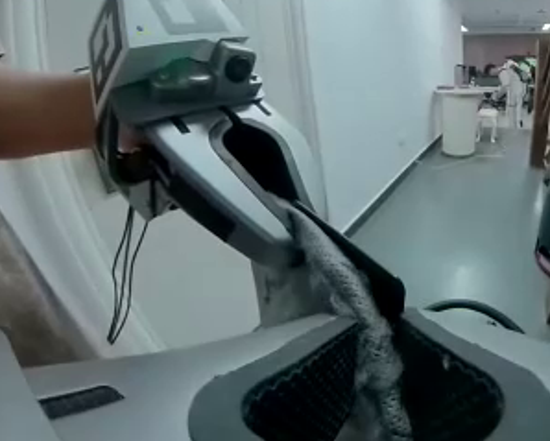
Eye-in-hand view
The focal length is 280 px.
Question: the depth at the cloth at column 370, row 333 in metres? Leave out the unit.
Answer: 0.10

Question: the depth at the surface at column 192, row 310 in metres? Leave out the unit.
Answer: 1.08

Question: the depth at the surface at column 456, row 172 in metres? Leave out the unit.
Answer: 2.19

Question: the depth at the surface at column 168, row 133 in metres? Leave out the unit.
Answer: 0.15

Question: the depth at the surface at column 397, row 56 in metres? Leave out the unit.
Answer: 1.86

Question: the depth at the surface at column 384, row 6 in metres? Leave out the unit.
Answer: 1.59

